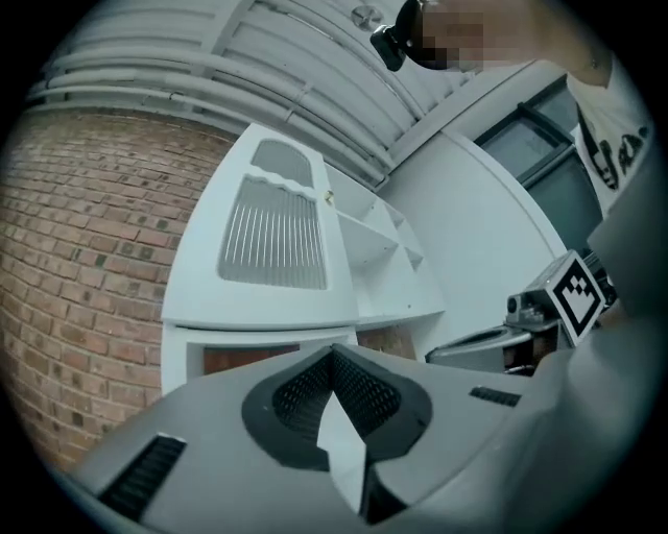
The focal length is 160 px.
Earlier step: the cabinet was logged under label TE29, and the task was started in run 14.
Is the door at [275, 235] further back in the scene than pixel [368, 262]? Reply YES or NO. NO
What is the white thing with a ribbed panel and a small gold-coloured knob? A cabinet door
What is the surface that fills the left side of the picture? A brick wall
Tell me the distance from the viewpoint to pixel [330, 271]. 12.0in, roughly.
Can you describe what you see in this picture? A grey gripper with dark textured fingers points towards a white cabinet with open shelves beside a brick wall, with a person's arm at the upper right and a second device with a black-and-white marker at the right.
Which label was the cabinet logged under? TE29
